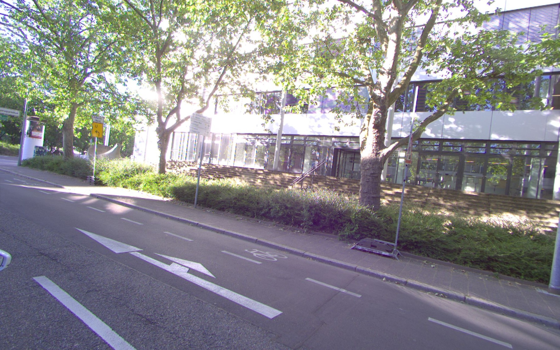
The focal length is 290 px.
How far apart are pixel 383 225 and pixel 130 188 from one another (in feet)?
39.0

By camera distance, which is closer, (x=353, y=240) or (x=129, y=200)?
(x=353, y=240)

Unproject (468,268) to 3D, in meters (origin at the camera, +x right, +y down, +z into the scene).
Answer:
(4.34, 1.91, 6.69)

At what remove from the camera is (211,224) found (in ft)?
28.9

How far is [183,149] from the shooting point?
105 feet

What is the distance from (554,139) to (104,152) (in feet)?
87.7

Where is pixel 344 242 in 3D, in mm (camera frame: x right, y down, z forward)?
(1768, 1623, 8109)

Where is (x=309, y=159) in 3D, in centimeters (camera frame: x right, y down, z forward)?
(238, -194, 2442)

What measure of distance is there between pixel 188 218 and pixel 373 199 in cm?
580

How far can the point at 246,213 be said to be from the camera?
10328 mm

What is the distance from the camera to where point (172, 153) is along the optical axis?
33197 millimetres

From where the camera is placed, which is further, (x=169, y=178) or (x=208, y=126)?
(x=169, y=178)

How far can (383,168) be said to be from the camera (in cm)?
863

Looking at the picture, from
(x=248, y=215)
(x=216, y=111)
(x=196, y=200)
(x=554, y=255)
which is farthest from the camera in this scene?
(x=216, y=111)

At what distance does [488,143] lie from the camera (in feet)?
57.0

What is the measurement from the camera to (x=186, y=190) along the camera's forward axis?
12.1 meters

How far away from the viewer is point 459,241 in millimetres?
7402

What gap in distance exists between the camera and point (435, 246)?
7223 millimetres

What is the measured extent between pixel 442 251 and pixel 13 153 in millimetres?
53385

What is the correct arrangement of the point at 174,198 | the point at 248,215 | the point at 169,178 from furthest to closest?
1. the point at 169,178
2. the point at 174,198
3. the point at 248,215

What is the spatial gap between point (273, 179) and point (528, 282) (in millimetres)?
14164

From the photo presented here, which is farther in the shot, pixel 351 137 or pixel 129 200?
pixel 351 137

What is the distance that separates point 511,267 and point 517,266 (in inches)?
4.9
